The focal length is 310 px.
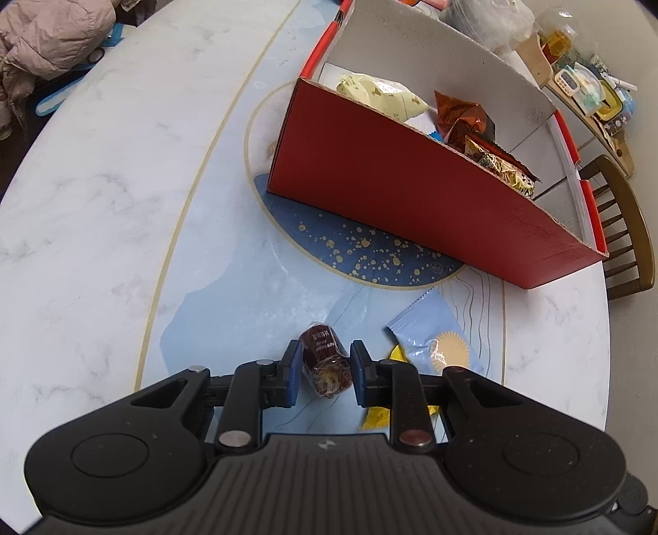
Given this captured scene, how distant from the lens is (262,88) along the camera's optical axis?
0.839 feet

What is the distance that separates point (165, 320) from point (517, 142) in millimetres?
437

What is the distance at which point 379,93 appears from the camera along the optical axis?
214mm

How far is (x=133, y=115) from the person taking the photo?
0.207 meters

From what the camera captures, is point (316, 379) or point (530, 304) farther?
point (530, 304)

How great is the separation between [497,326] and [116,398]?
31.0 cm

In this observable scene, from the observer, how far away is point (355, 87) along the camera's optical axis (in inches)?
8.16

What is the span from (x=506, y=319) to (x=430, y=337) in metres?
0.108

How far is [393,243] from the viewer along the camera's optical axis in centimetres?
24.2

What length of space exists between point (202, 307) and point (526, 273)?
27.3 cm

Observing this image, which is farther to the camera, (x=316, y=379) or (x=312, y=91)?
(x=316, y=379)

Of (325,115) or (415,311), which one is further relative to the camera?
(415,311)

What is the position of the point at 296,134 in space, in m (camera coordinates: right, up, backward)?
(-0.016, 0.078, -0.159)

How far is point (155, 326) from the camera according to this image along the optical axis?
0.564ft

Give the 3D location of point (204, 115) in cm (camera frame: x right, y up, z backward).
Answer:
(-10.5, 13.7, -22.7)

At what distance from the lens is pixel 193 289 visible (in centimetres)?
18.6

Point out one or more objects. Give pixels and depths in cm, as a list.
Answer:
- small brown roll (325, 366): 14.7 cm
- red box (411, 206): 19.8 cm
- counter (103, 214): 17.9 cm

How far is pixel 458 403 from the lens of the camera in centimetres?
7.4
